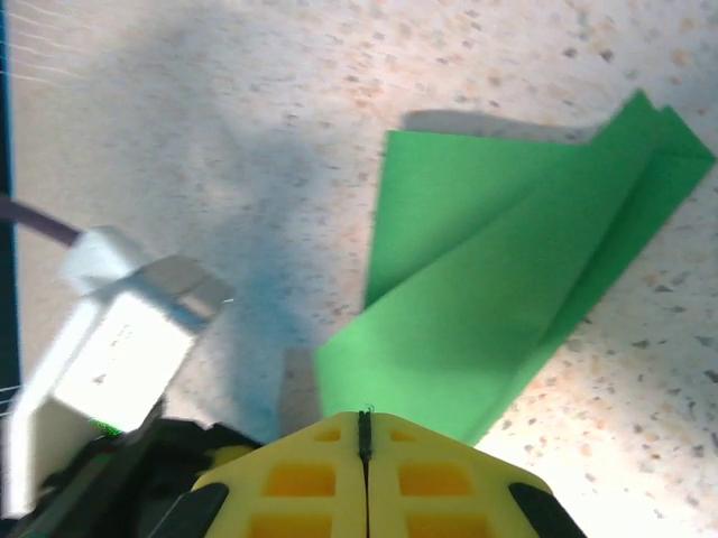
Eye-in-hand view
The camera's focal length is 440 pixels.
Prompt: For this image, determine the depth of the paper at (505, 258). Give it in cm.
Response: 12

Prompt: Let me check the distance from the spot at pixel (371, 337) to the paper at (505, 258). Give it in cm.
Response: 6

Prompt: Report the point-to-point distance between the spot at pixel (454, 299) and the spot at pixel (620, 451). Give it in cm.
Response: 5

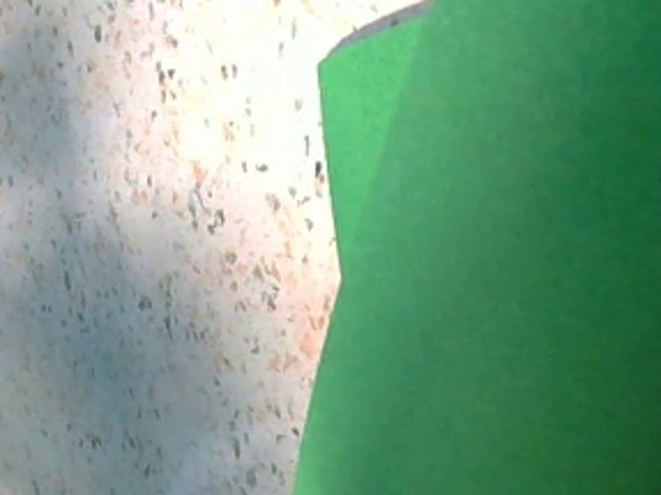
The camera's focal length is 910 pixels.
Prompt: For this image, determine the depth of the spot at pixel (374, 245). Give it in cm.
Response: 7

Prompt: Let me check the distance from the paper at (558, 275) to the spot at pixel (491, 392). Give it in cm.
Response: 1

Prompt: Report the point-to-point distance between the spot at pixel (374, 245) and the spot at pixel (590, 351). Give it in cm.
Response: 2

